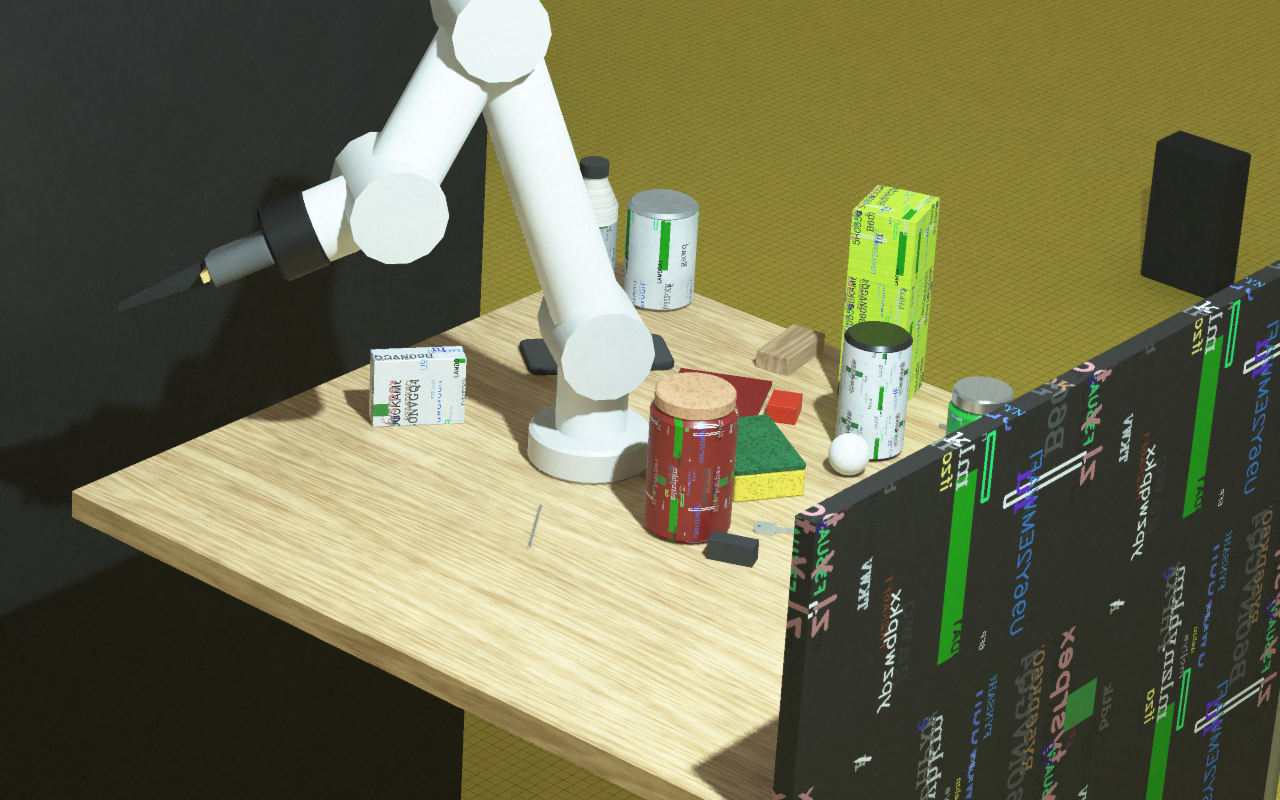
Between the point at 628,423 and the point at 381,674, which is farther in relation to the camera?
the point at 381,674

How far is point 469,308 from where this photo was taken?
4.215 m

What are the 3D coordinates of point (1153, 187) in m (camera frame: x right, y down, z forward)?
(0.842, -0.348, 6.256)

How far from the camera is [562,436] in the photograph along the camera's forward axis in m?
3.596

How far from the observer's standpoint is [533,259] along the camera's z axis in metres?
3.519

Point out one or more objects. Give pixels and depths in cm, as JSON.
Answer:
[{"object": "block", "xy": [790, 350], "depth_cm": 383.3}]

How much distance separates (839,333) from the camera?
19.884 ft

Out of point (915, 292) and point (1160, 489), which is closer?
point (1160, 489)

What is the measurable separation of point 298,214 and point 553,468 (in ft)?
1.209

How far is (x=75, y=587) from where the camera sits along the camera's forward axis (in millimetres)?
3858

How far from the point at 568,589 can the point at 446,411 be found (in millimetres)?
343

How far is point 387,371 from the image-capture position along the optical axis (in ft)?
11.965

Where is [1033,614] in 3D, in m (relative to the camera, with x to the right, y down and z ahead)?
(0.333, 0.182, 3.231)

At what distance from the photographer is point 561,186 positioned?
346.6 centimetres

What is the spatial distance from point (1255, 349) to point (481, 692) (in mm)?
759

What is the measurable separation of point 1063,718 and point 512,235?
310.9 cm

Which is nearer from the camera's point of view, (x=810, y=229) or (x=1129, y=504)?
(x=1129, y=504)

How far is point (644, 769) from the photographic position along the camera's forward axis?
3134 millimetres
